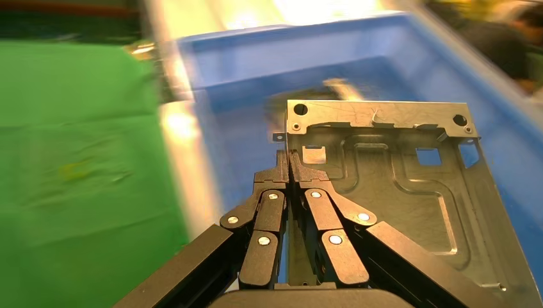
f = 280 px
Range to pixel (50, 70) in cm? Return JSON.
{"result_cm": 63.2}
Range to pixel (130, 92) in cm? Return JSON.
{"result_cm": 65.9}
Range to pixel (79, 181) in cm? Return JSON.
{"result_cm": 51.0}
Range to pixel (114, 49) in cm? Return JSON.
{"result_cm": 72.2}
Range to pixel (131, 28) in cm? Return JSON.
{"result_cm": 201.9}
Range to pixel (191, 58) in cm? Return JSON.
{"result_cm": 33.2}
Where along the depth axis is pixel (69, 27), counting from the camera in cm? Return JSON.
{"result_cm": 187.6}
